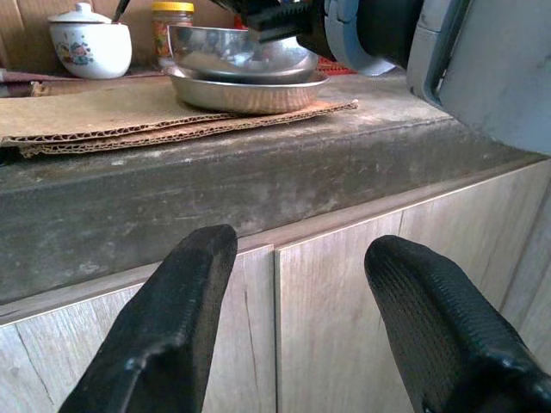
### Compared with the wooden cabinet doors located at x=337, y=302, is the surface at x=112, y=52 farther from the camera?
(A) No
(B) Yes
(B)

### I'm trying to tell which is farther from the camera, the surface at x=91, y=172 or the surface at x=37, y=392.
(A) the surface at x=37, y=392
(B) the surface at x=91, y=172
(A)

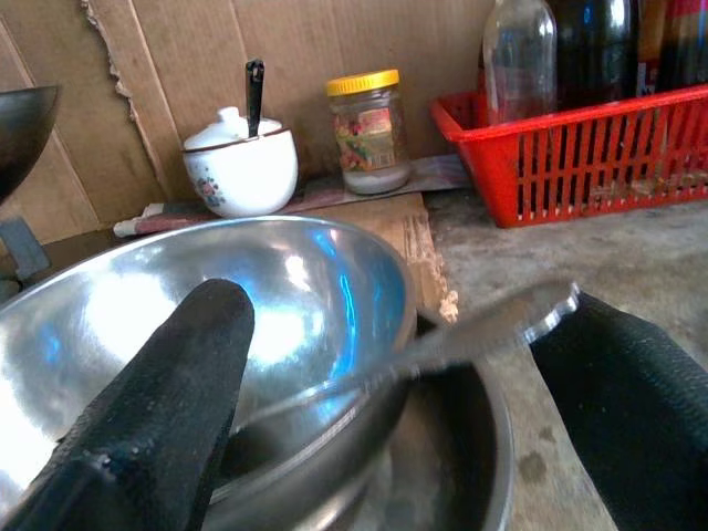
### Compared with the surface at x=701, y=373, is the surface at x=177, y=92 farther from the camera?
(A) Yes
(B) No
(A)

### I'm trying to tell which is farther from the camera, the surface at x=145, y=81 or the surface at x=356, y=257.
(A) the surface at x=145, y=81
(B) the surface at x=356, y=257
(A)

